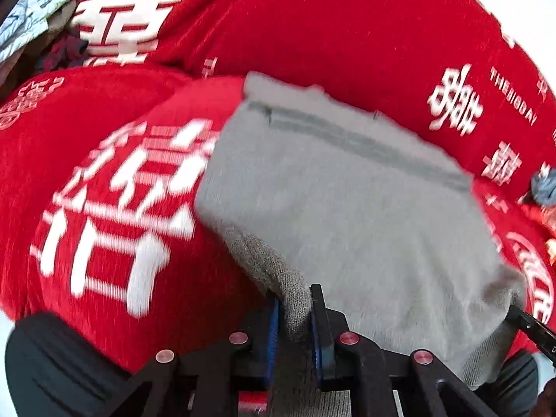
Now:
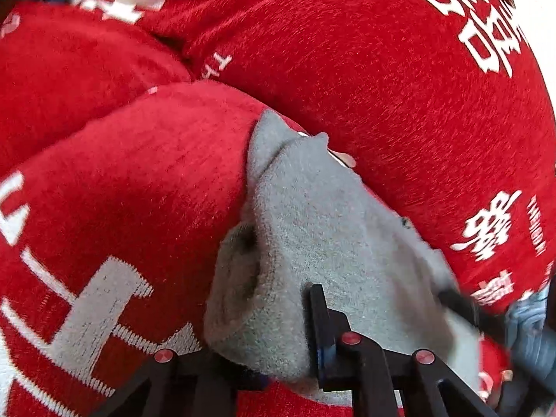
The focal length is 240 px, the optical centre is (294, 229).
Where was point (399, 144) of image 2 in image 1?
[343, 65]
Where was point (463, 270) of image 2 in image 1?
[457, 149]
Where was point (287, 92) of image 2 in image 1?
[259, 64]
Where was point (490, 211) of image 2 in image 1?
[445, 87]
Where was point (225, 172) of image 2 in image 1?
[235, 99]
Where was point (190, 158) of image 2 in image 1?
[217, 97]
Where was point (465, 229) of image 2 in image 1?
[431, 108]
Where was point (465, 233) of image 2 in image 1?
[434, 111]
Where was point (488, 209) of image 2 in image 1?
[442, 86]
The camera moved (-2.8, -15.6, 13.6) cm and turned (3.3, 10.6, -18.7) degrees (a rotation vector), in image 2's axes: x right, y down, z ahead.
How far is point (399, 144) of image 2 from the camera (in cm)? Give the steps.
Same point in image 1: (343, 65)
Lens distortion: too large to triangulate
Estimated depth ≈ 30.5 cm
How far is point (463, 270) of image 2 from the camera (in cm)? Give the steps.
Same point in image 1: (457, 149)
Lens distortion: too large to triangulate
Estimated depth ≈ 48.2 cm
